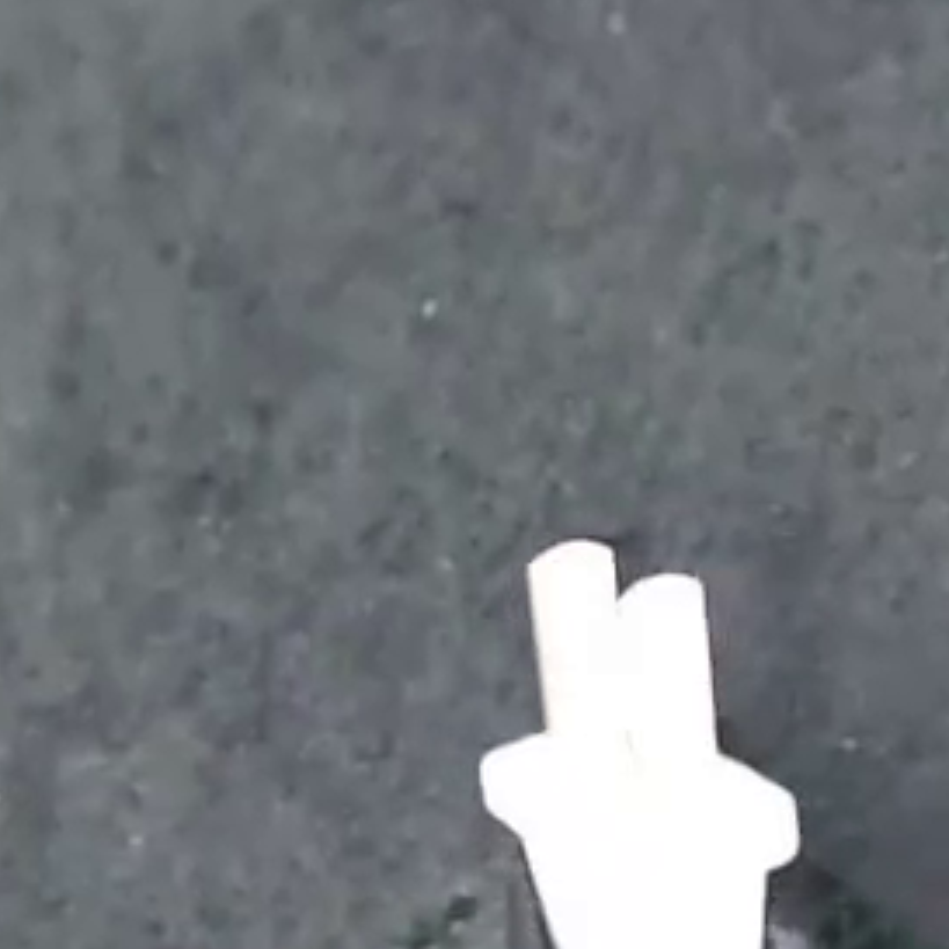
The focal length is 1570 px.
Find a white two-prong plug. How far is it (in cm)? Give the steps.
Pixel: (634, 829)
Opposite edges: (547, 926), (796, 839)
Span in the image = √((796 - 547)² + (926 - 839)²) = 264 px
True span ≈ 1.9 cm
Distance = focal length × true span / span in the image = 1570 × 1.9 / 264 = 11.3 cm
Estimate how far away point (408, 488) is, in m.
0.109
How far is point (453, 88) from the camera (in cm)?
10.0
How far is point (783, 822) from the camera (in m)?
0.116
